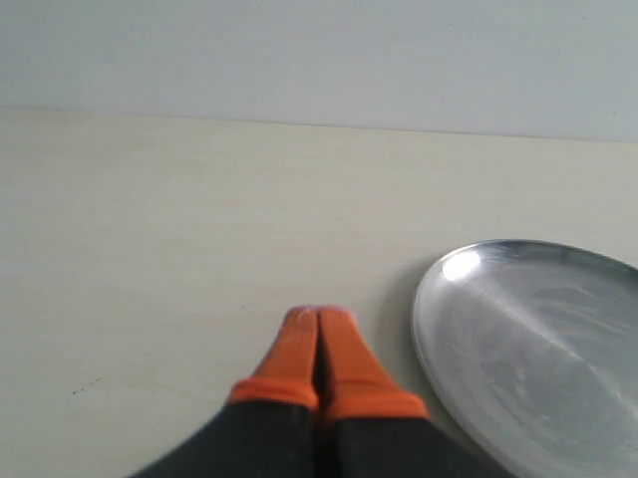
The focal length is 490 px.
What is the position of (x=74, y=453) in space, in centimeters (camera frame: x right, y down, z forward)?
(-13.0, 12.7, 26.6)

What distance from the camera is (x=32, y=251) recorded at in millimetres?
400

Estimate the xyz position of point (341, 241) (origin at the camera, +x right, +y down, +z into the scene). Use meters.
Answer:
(0.023, 0.023, 0.448)

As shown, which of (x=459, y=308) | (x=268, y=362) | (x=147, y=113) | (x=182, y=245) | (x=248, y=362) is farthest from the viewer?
(x=147, y=113)

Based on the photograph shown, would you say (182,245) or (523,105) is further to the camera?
(523,105)

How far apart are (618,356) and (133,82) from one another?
583mm

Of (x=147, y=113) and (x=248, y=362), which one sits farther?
(x=147, y=113)

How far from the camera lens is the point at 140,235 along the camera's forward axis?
16.92 inches

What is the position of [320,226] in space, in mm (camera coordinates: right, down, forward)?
(3, 9, 465)

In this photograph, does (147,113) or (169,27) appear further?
(147,113)

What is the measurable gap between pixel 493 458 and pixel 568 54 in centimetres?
53.2

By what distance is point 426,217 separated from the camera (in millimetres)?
495

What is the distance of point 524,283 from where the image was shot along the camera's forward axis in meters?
0.416

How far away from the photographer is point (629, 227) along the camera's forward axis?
0.512 meters

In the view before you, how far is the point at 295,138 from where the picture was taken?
0.625 metres

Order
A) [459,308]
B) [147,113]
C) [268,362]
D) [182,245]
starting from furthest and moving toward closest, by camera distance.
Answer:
[147,113], [182,245], [459,308], [268,362]

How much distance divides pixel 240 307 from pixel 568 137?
1.815 ft

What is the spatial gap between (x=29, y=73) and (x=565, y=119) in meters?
0.696

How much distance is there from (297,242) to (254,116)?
0.885ft

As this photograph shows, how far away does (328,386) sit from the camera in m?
0.092

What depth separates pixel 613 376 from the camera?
343mm

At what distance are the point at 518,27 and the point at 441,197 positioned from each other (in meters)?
0.250

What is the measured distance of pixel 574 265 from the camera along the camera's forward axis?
43.5 centimetres
